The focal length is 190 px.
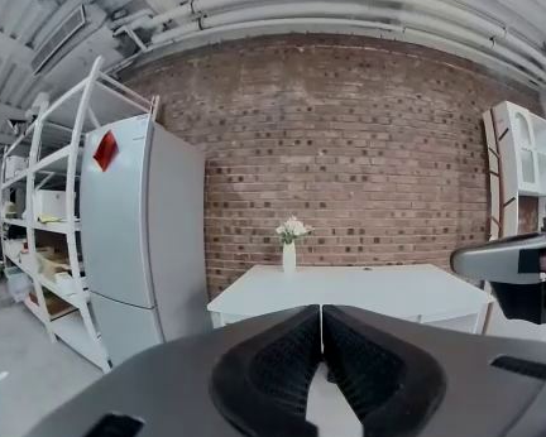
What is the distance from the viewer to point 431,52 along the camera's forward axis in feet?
3.046

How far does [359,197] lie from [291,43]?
1344mm

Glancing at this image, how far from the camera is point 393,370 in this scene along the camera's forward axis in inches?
1.95

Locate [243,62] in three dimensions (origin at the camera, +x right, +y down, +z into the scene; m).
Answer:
(-0.297, -1.219, 1.289)

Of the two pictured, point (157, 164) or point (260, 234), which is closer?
point (157, 164)

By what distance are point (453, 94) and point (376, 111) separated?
761mm

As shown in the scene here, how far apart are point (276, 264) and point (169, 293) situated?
656 mm

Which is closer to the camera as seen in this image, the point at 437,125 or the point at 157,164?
the point at 157,164

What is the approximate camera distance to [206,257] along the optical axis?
1.398 meters

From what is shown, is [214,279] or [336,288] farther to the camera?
[214,279]

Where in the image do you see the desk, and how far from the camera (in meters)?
[350,286], 0.869 meters

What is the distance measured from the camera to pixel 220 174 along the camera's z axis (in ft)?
4.417

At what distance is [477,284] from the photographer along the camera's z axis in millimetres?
926

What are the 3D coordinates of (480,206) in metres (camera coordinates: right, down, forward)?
(1.556, -0.083, 0.915)

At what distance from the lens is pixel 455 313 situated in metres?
0.524

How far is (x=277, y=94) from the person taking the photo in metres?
1.235

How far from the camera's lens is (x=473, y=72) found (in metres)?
0.833

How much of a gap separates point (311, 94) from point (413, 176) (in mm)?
928
